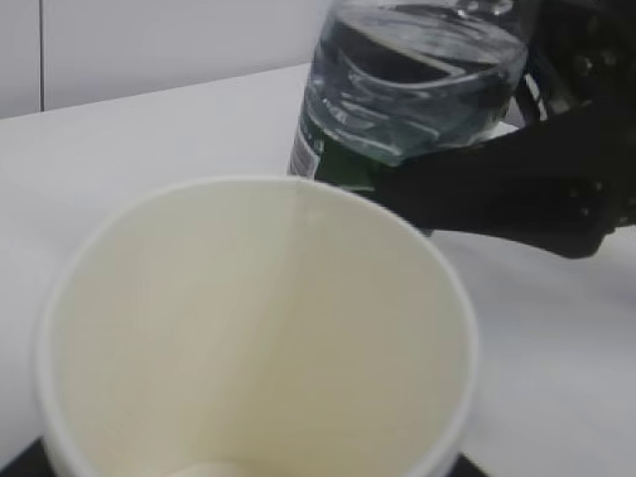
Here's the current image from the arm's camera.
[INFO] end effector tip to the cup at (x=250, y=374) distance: 24mm.
